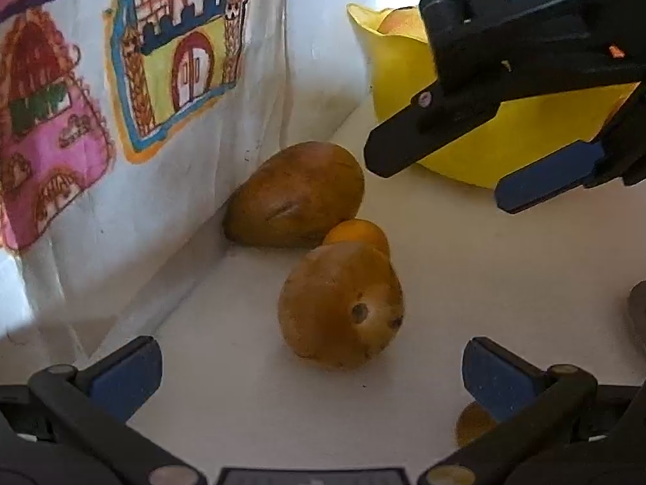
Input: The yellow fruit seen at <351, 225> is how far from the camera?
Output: 21.6 centimetres
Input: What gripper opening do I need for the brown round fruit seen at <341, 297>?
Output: 4.8 centimetres
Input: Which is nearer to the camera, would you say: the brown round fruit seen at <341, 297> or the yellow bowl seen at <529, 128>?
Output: the brown round fruit
